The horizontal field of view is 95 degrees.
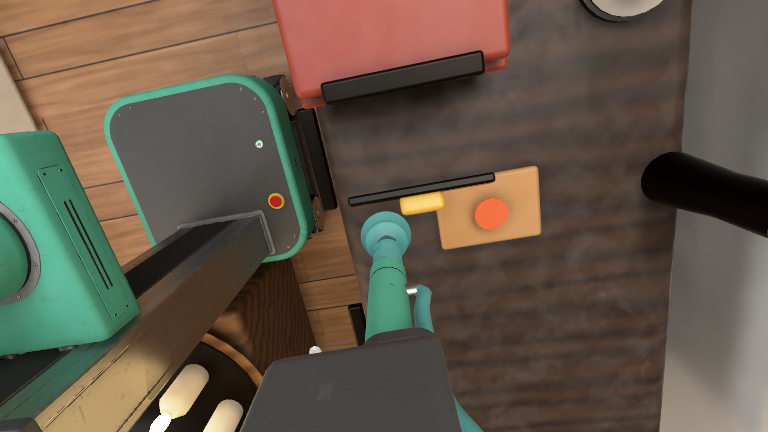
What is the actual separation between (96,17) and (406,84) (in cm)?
131.4

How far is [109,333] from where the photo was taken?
20.05 inches

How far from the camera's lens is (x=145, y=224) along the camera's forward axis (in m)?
1.07

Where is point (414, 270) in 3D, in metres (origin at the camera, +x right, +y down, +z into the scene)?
(0.046, 0.082, 0.531)

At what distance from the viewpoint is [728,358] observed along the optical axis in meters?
0.68

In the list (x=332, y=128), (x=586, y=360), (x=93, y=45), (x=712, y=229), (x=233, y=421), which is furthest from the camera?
(x=93, y=45)

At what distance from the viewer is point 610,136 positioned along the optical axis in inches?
18.06

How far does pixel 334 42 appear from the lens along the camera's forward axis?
0.34 m

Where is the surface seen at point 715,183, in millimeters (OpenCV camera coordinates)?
(355, -35, 380)

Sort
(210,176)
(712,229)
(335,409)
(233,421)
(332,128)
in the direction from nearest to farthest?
(335,409) → (332,128) → (712,229) → (233,421) → (210,176)

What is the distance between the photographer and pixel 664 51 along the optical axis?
0.42m

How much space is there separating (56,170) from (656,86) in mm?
777

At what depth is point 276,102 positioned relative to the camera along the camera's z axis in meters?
0.97

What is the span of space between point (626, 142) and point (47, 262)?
77.1 centimetres

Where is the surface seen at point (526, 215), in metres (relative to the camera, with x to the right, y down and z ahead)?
(0.195, -0.001, 0.485)

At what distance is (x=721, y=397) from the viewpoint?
2.328ft

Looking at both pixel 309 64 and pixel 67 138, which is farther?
pixel 67 138

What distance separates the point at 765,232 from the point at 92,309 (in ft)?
2.57

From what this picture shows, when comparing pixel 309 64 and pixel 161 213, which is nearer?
pixel 309 64

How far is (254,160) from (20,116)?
92.4cm

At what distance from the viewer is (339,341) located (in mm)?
1499

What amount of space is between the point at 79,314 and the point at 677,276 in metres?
1.10
